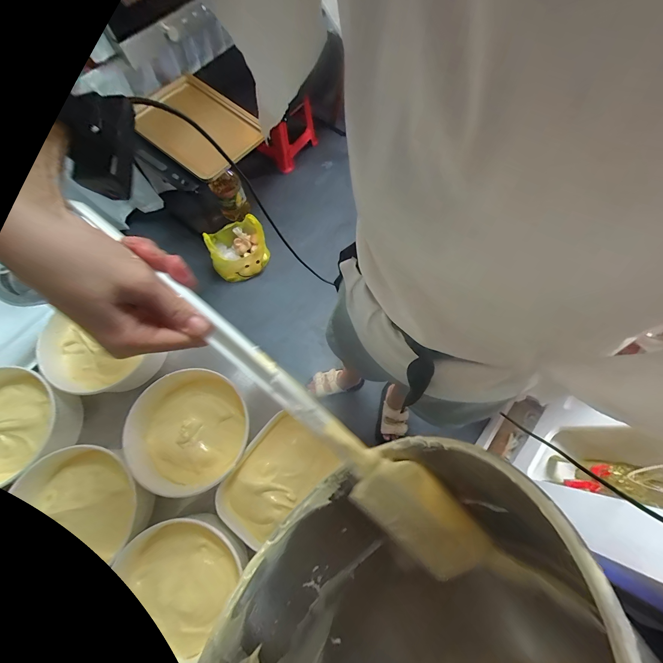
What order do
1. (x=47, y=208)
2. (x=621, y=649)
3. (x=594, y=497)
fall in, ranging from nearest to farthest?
(x=621, y=649)
(x=47, y=208)
(x=594, y=497)

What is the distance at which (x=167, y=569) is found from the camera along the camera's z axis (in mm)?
364

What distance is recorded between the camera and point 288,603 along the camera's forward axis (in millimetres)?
232

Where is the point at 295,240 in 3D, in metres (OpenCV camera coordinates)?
(-0.162, -0.421, 1.357)

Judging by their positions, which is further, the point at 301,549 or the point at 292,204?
the point at 292,204

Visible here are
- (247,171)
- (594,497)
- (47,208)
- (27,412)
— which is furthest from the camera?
(247,171)

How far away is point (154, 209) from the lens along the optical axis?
108.0 centimetres

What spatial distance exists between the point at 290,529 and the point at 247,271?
113.1 cm

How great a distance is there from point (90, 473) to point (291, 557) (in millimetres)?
335

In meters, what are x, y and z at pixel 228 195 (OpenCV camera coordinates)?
(-0.393, -0.521, 1.134)

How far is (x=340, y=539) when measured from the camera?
259mm

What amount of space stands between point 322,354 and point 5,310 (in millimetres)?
964

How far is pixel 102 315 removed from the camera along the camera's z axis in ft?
0.568

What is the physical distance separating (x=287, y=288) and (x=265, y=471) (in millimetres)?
1015

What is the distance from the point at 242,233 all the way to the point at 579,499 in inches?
52.48

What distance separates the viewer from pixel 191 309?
0.214m

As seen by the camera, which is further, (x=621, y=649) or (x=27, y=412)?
(x=27, y=412)

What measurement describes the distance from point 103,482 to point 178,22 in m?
1.239

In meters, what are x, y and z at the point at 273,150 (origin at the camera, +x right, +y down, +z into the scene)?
(-0.234, -0.739, 1.208)

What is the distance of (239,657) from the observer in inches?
7.79

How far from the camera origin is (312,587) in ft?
0.807

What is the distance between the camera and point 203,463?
0.409m

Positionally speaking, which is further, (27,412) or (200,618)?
(27,412)
